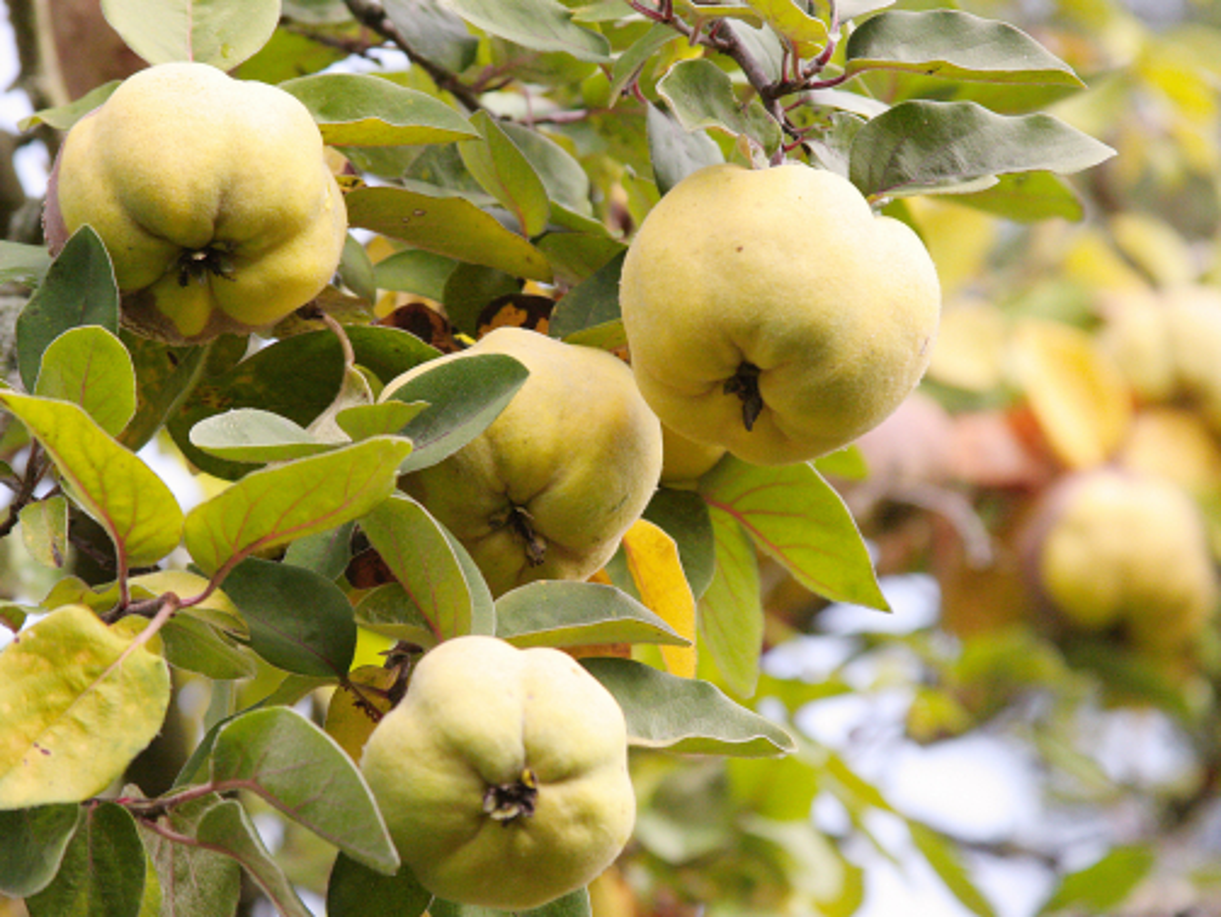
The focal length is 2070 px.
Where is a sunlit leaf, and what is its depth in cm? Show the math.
Position in the image: (292, 500)
Opposite edges: (188, 544), (409, 450)
Span in pixels = sqrt((409 - 188)**2 + (544 - 450)**2) = 240 px
Actual span ~ 6.0 cm
Distance = focal length * actual span / span in pixels = 2070 * 6.0 / 240 = 51.8 cm
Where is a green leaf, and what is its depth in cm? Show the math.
Position in the image: (962, 149)
Opposite edges: (853, 154), (1108, 146)
Span in pixels = sqrt((1108 - 853)**2 + (154 - 146)**2) = 255 px
Actual span ~ 7.4 cm
Distance = focal length * actual span / span in pixels = 2070 * 7.4 / 255 = 60.1 cm
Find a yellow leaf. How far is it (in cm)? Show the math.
Position in the image: (663, 590)
Opposite edges: (639, 520), (693, 678)
Span in pixels = sqrt((693 - 639)**2 + (678 - 520)**2) = 167 px
Actual span ~ 5.1 cm
Distance = focal length * actual span / span in pixels = 2070 * 5.1 / 167 = 63.2 cm
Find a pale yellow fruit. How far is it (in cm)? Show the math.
Position in the image: (775, 311)
Opposite edges: (622, 277), (930, 345)
Span in pixels = sqrt((930 - 622)**2 + (345 - 277)**2) = 315 px
Actual span ~ 8.4 cm
Distance = focal length * actual span / span in pixels = 2070 * 8.4 / 315 = 55.2 cm
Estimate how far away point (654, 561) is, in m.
0.641
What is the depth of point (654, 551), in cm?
64.1
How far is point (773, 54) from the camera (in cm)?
63.5
